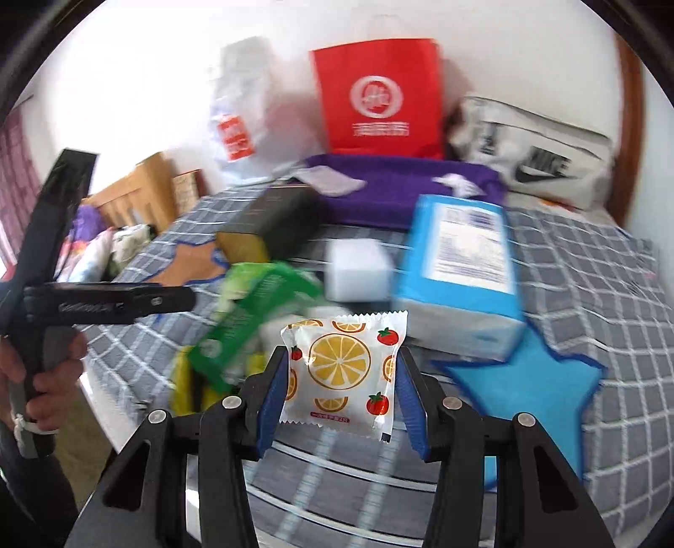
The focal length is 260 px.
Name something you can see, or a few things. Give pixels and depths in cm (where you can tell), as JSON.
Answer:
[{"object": "white packet", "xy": [343, 371], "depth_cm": 11.3}, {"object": "checked bedspread", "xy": [590, 270]}]

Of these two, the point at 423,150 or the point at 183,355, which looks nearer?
the point at 183,355

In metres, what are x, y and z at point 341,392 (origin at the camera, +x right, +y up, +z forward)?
(0.000, -0.048, 0.111)

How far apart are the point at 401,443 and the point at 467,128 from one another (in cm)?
49.4

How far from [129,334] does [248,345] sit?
0.21 meters

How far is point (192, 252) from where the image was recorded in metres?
0.36

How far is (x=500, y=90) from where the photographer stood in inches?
13.90

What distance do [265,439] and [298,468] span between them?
0.10m

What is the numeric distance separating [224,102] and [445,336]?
53.5 centimetres

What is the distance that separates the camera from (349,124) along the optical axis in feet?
1.43

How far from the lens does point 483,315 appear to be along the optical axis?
0.15m

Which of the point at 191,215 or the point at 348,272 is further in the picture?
the point at 191,215

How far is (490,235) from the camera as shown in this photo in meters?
0.20

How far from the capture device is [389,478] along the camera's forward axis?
0.13 metres

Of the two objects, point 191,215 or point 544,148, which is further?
point 191,215

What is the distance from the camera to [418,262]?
7.35 inches

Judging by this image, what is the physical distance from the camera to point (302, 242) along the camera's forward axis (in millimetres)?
317

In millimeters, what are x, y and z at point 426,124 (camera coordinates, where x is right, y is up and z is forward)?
(151, 291, 384)
